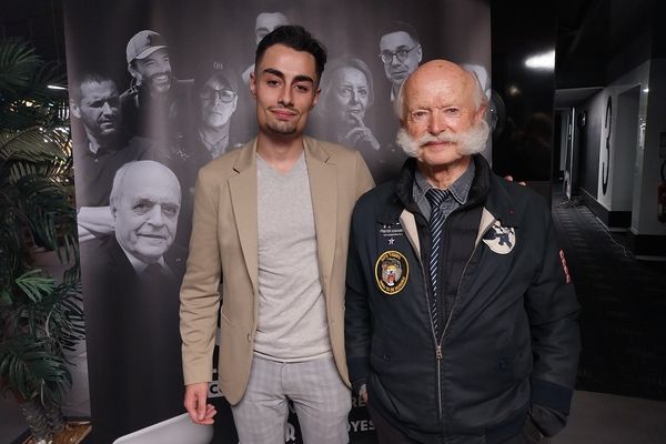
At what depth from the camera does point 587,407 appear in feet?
9.82

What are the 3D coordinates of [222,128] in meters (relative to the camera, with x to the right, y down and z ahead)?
(-0.49, -0.42, 2.22)

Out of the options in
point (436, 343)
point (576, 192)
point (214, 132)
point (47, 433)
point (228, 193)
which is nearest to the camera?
point (436, 343)

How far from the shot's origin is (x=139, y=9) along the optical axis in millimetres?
2162

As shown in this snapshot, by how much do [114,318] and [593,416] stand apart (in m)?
2.68

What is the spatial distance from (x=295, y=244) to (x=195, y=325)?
17.0 inches

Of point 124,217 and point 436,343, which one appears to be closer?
point 436,343

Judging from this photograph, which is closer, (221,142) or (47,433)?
(221,142)

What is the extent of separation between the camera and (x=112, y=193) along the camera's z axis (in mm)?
2242

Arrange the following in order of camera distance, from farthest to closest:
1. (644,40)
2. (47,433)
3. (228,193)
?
(644,40), (47,433), (228,193)

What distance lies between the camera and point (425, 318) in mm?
1252

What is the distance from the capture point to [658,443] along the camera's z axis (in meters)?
2.58

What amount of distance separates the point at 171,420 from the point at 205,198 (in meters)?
0.75

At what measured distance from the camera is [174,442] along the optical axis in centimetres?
164

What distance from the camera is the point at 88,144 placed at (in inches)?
87.1

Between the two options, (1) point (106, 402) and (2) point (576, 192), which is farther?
(2) point (576, 192)

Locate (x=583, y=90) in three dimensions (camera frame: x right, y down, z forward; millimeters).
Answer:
(5521, -2901, 10984)

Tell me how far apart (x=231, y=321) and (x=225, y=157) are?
52 centimetres

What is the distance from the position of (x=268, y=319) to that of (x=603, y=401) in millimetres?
2544

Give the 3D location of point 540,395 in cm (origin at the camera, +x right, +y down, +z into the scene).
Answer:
(54, 45, 130)

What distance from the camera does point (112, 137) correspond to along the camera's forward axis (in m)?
2.21

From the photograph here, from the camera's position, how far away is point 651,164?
7094 mm

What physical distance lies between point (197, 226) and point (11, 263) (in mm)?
1547
